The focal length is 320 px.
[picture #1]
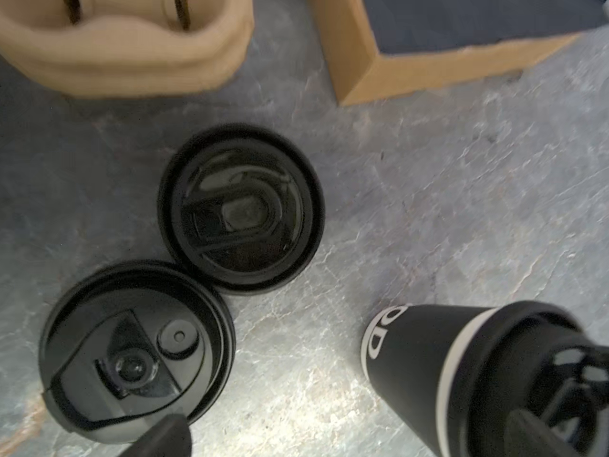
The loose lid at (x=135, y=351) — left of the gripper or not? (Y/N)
Y
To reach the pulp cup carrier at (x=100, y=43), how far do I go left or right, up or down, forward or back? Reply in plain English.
You'd move 0.085 metres to the left, 0.098 metres up and 0.075 metres forward.
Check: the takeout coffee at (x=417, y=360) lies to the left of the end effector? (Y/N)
N
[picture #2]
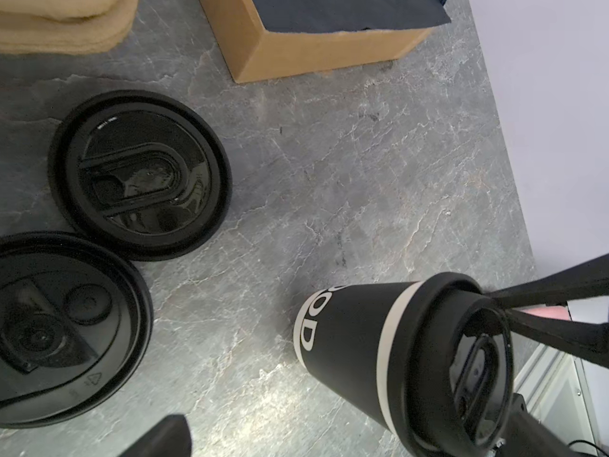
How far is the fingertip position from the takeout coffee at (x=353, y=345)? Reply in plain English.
About 0.075 metres.
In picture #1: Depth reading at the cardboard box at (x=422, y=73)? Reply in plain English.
About 0.211 metres from the camera.
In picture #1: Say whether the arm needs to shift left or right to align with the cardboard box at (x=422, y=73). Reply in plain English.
Right for the cardboard box at (x=422, y=73).
